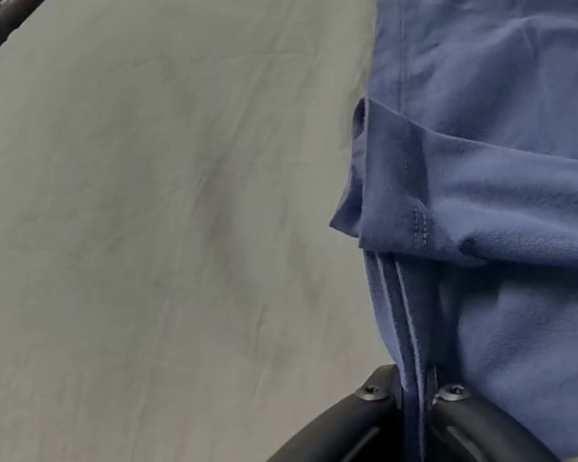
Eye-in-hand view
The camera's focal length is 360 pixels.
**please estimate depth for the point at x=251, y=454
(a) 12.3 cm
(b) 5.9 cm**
a

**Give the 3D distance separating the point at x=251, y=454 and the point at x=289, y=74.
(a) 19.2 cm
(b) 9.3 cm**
a

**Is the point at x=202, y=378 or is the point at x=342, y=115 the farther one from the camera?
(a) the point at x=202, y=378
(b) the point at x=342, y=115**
b

